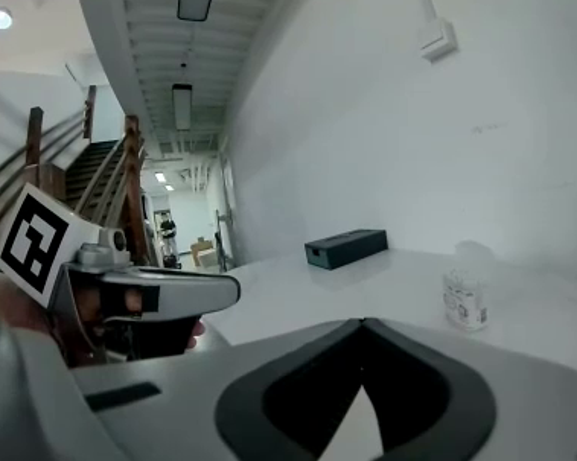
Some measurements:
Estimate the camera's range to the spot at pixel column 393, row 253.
~66.2 centimetres

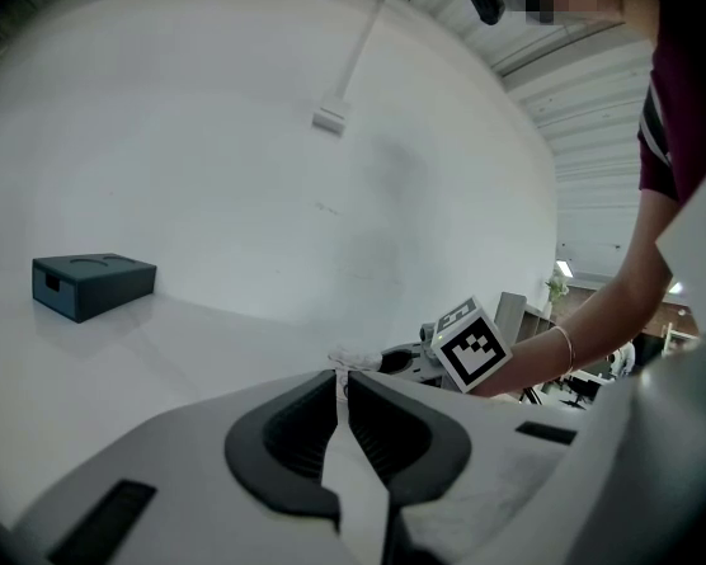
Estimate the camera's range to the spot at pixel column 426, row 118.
~55.5 centimetres

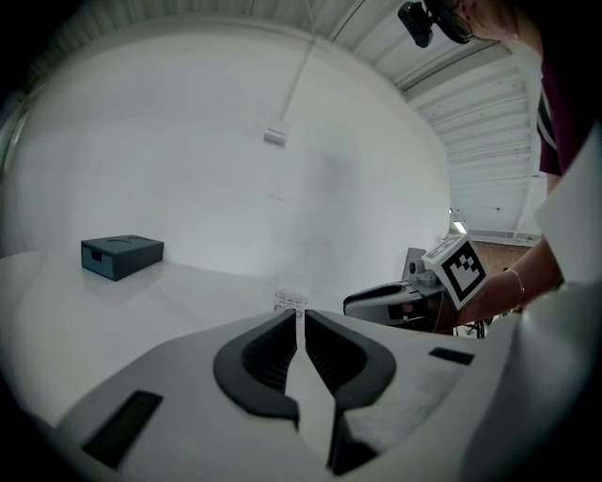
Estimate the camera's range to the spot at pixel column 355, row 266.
~69.1 centimetres

